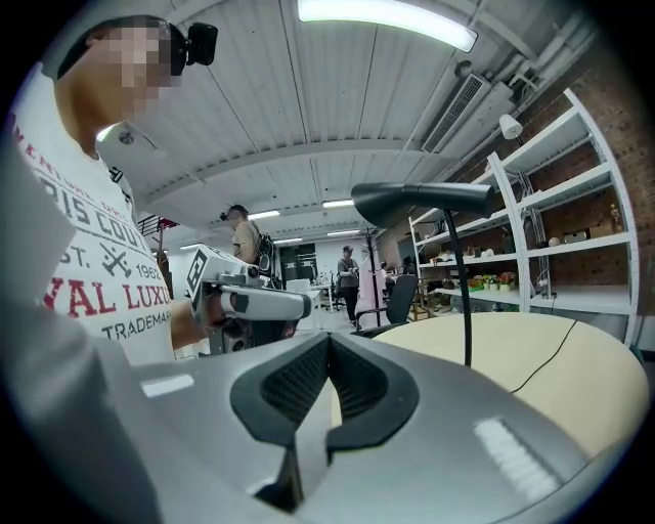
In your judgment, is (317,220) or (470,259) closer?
(470,259)

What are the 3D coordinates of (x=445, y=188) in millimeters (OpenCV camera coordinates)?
(172, -105, 184)

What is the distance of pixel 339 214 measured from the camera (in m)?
4.27

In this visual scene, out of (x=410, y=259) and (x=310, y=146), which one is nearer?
(x=310, y=146)

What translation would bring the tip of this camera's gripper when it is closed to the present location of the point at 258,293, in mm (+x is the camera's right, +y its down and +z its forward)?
(-65, -19, 40)

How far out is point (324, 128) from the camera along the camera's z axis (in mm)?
1601

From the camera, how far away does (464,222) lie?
201.6cm

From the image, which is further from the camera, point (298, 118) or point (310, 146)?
point (310, 146)

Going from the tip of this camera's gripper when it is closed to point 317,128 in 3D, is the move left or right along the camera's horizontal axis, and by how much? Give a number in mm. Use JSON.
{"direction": "left", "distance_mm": 138}

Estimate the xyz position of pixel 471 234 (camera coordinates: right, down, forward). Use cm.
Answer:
(223.3, -39.6, 189.8)

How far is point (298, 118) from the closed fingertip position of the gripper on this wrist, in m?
2.17

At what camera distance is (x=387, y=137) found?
176.9 centimetres

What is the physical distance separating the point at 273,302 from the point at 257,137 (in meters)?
2.34

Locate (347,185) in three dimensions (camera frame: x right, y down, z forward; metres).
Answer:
(0.391, -1.601, 3.114)

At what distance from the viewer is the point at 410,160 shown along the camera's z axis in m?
2.26

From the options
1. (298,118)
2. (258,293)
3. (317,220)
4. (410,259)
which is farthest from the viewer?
(317,220)

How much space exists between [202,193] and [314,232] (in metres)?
3.08

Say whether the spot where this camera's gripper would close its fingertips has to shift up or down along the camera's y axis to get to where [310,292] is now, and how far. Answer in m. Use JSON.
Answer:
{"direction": "down", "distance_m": 0.504}

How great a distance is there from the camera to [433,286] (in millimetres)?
2533

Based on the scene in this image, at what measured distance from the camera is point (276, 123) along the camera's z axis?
142.1cm

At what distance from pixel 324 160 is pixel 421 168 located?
6.178ft

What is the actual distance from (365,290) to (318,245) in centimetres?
254.0

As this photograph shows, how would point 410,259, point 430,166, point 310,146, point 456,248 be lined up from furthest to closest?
point 410,259 > point 430,166 > point 310,146 > point 456,248

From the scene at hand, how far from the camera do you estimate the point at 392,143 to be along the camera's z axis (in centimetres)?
178.4

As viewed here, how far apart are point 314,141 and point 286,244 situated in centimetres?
333.8

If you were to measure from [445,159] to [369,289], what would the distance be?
2747mm

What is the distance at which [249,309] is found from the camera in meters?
0.15
